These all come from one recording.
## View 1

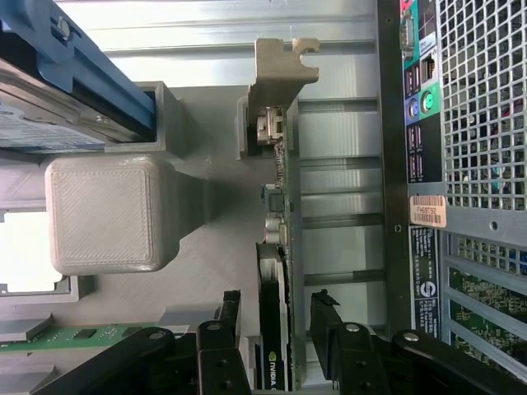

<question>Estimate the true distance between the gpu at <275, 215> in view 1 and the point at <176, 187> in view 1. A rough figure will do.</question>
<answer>6 centimetres</answer>
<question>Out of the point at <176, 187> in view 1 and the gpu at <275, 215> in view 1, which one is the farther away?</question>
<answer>the gpu at <275, 215> in view 1</answer>
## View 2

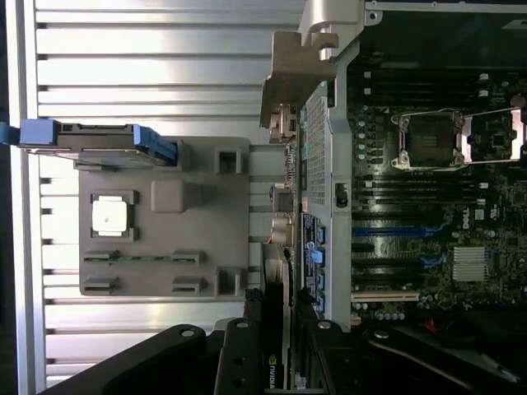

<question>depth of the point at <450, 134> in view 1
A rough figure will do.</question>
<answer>16 centimetres</answer>
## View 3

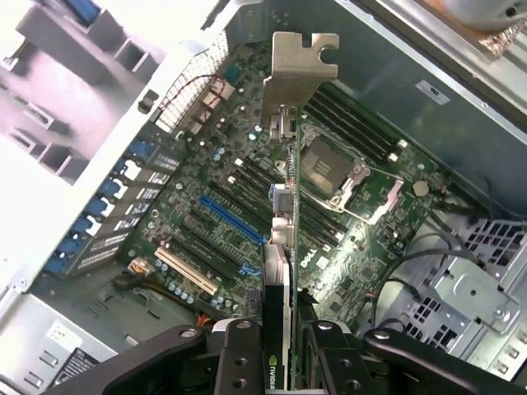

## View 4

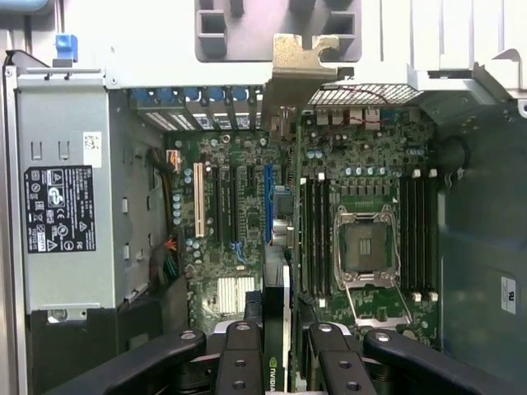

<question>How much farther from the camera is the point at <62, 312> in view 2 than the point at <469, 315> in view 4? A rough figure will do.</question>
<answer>8 centimetres</answer>
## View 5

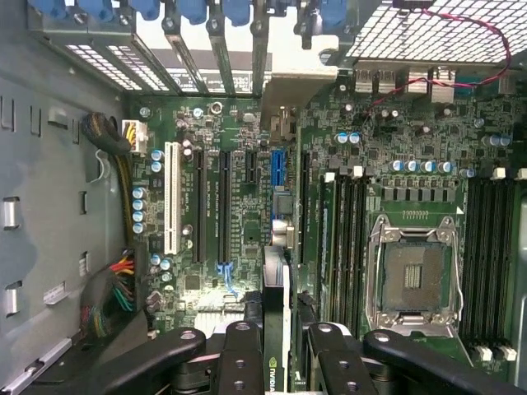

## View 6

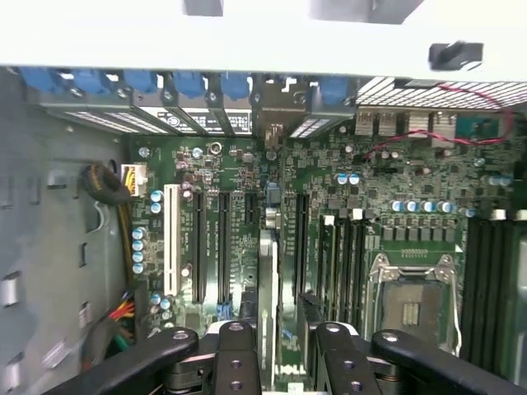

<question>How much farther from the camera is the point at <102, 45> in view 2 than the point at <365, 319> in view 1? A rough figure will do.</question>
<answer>19 centimetres</answer>
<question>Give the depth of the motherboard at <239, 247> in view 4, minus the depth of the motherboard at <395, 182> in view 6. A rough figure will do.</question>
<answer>12 centimetres</answer>
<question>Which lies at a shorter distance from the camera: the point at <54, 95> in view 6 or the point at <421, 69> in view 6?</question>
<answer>the point at <421, 69> in view 6</answer>
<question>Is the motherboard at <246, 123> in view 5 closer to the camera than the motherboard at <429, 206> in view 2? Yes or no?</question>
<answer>yes</answer>
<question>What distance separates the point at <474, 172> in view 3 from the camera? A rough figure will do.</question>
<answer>37 centimetres</answer>
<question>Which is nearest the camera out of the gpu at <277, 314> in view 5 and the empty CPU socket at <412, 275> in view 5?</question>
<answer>the gpu</answer>
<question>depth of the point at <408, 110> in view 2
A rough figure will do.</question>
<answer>41 centimetres</answer>
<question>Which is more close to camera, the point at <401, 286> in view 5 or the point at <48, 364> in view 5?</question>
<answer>the point at <48, 364> in view 5</answer>
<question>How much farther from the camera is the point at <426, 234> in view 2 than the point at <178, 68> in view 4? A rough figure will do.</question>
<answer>17 centimetres</answer>
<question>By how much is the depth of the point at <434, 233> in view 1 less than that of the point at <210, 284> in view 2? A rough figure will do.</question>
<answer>21 centimetres</answer>
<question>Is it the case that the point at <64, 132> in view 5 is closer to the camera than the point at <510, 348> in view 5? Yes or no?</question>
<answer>yes</answer>
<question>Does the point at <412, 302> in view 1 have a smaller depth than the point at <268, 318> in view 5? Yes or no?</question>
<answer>no</answer>
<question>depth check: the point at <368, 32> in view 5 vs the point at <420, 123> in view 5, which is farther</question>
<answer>the point at <420, 123> in view 5</answer>
